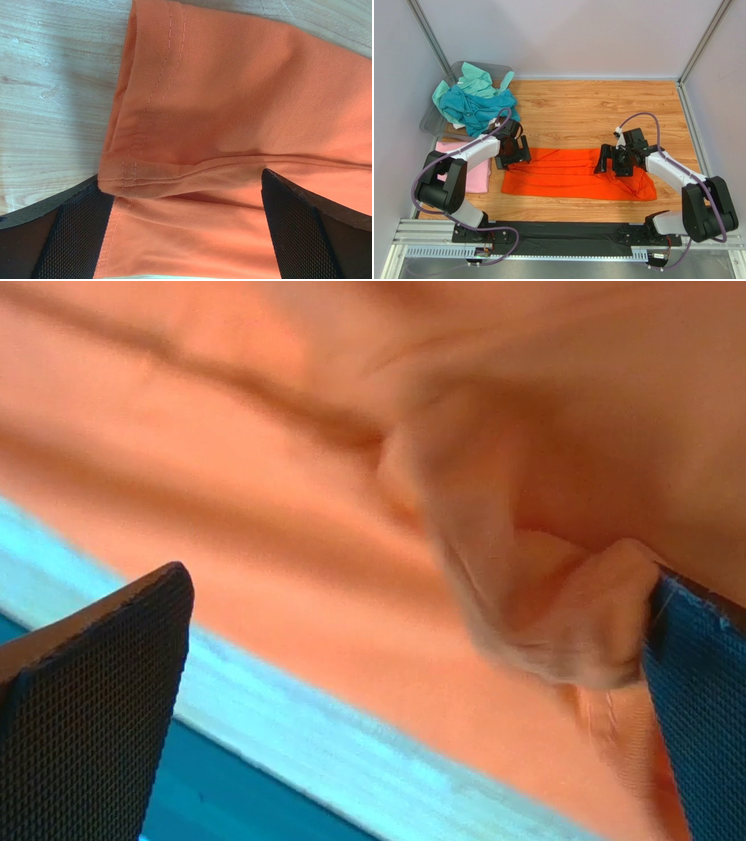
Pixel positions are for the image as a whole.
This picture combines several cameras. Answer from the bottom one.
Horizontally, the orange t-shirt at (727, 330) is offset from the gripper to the right.
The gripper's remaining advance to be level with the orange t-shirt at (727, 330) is 2.4 centimetres.
